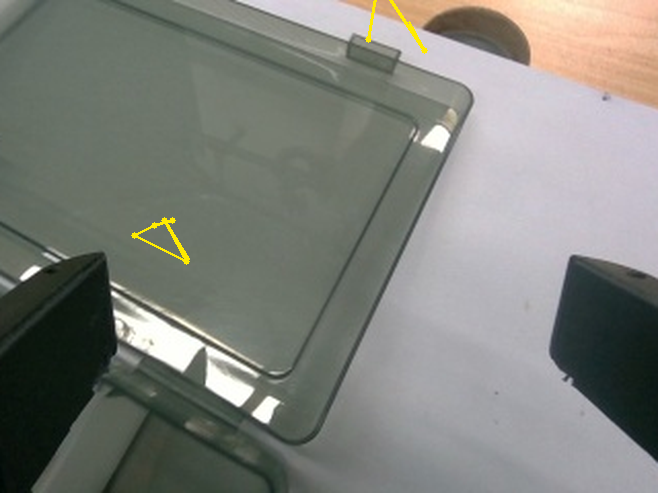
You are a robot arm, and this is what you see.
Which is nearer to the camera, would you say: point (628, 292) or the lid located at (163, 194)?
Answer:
point (628, 292)
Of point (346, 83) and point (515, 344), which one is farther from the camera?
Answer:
point (346, 83)
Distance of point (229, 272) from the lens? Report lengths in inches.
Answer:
6.2 inches
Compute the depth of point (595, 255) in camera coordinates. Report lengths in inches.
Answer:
6.3 inches
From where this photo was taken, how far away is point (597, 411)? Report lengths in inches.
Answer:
5.8 inches
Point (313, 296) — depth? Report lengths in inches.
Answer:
6.1 inches
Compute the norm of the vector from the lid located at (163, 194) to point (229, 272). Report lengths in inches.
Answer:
1.6 inches
